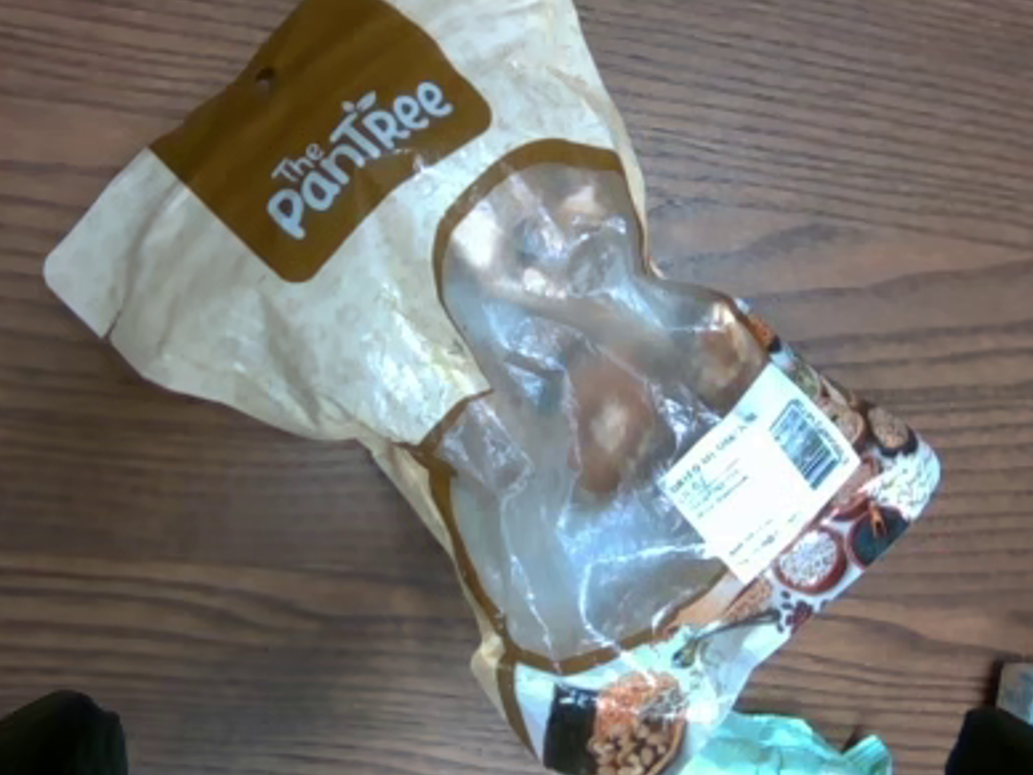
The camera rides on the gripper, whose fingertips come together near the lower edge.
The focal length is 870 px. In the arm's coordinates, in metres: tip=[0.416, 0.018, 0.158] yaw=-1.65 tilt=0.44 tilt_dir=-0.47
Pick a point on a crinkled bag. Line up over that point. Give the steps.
Crinkled bag: pixel (342, 201)
Where the gripper would land: (432, 540)
Error right in the picture ≈ -0.023 m
Error up in the picture ≈ 0.083 m
Picture right, in the arm's axes = (cos(yaw), sin(yaw)) = (cos(-1.65), sin(-1.65)) = (-0.079, -0.997)
Picture up, in the arm's axes = (-sin(yaw), cos(yaw)) = (0.997, -0.079)
Move = error right × picture right + error up × picture up = -0.023 × (-0.079, -0.997) + 0.083 × (0.997, -0.079) = (0.085, 0.016) m
Target = tip + move = (0.416, 0.018) + (0.085, 0.016) = (0.501, 0.034) m
Distance to move = √(0.085² + 0.016²) = 0.086 m
Lined up before the move (within 0.02 m)? 0.086 ≥ 0.02, so no
